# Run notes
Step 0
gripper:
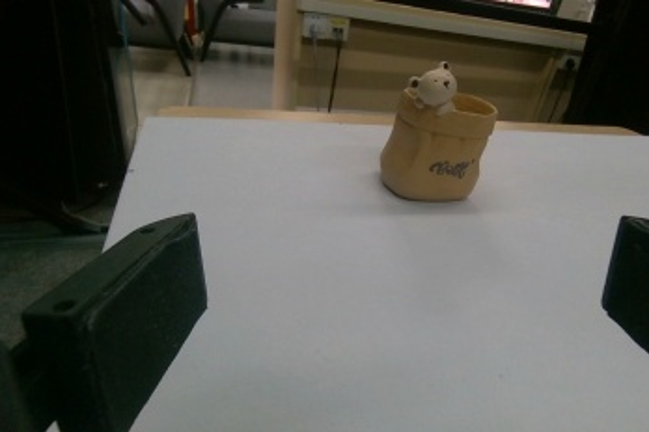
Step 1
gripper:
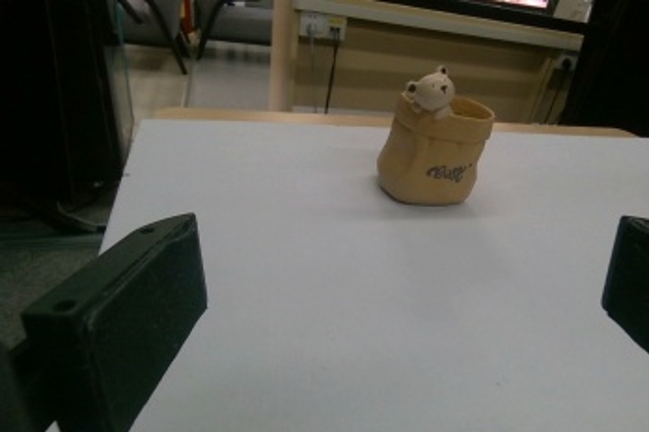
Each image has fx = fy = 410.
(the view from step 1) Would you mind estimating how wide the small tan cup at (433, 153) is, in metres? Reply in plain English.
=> The width of the small tan cup at (433, 153) is 0.076 m.
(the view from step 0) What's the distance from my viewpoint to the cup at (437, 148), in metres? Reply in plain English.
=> The image puts the cup at (437, 148) at a depth of 0.310 m.
